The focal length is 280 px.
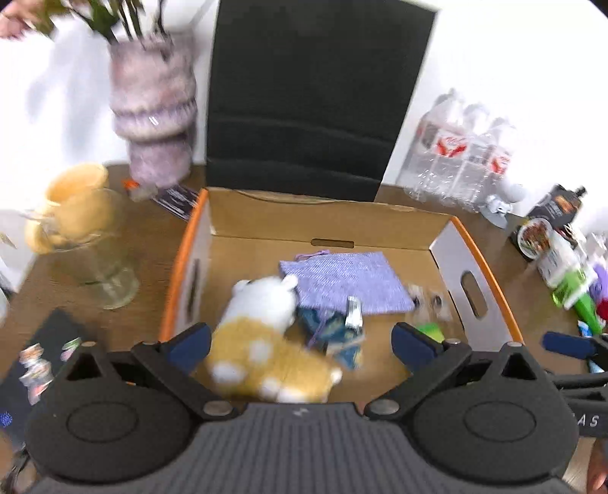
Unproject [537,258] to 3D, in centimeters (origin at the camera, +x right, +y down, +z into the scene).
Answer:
(50.6, 0.5, 45.6)

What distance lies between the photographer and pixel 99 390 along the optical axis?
0.054m

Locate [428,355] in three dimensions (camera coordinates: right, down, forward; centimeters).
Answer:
(5.0, 3.9, 10.0)

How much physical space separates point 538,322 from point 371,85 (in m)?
0.441

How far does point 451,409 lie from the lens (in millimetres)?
53

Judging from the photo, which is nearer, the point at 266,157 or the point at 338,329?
the point at 338,329

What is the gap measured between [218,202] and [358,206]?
16.3cm

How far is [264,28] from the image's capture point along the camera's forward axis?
0.242 meters

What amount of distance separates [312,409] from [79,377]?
74 millimetres

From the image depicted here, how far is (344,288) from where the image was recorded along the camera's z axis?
0.991 feet

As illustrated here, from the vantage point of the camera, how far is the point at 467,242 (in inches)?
12.75

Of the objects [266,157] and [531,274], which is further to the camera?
[531,274]

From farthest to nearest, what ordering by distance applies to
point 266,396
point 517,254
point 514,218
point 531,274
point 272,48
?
point 514,218, point 517,254, point 531,274, point 272,48, point 266,396

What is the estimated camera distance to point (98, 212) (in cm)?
20.8

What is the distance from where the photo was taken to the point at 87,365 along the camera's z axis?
0.229ft

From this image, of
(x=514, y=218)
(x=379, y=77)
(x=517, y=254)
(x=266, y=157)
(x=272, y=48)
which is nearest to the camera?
(x=272, y=48)

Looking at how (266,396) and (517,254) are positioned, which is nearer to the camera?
(266,396)

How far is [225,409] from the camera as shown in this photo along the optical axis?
59 mm

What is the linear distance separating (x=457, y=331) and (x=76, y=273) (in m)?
0.418

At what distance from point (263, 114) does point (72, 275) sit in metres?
0.284

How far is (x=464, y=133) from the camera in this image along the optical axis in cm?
40.9

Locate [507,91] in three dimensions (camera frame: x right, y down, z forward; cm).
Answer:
(37.8, -30.4, 35.6)

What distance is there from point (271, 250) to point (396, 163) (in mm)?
317
